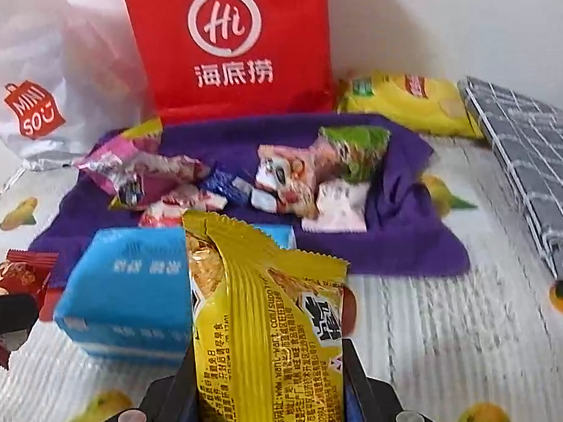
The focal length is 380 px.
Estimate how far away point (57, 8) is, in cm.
34.2
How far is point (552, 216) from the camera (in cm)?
26.2
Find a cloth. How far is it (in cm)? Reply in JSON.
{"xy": [408, 242], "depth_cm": 26.7}
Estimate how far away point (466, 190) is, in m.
0.342
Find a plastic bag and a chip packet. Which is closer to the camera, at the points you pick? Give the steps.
Plastic bag: at (44, 79), depth ≈ 37.4 cm
Chip packet: at (268, 305), depth ≈ 8.9 cm
Depths: 8.9 < 37.4
Closer to the camera: chip packet
